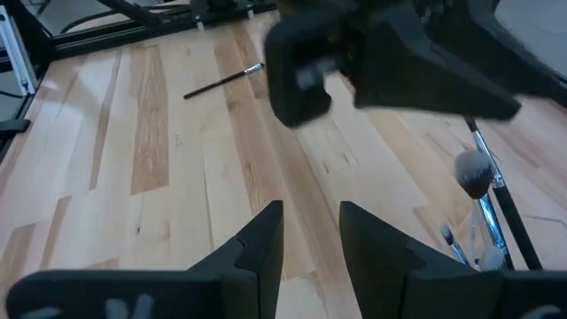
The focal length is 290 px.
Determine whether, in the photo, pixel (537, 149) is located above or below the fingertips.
above

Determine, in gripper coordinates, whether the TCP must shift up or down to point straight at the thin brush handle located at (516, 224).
down

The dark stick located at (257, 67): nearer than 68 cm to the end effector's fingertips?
yes

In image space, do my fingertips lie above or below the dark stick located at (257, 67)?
below

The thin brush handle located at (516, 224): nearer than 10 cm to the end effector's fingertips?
no

